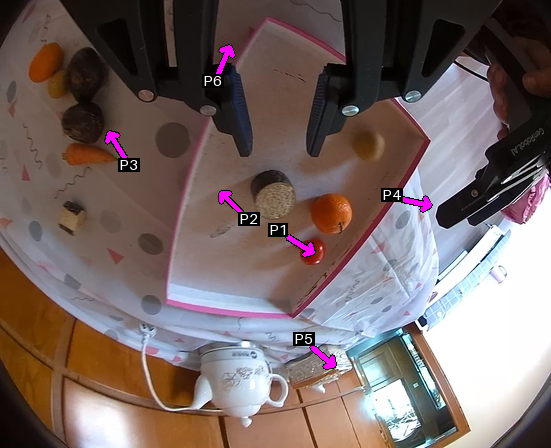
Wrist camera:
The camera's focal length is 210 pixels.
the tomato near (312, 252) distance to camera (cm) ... 22.7
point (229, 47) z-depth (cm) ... 12.3
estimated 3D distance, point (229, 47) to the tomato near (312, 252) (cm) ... 21.2
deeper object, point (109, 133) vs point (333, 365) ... point (333, 365)
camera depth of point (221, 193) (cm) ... 18.7
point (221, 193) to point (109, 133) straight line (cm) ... 12.3
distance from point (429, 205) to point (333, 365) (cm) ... 111.2
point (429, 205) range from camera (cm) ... 109.6
